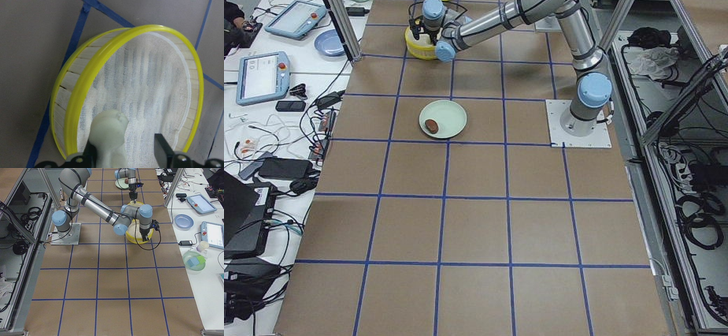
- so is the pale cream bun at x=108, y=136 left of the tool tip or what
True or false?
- true
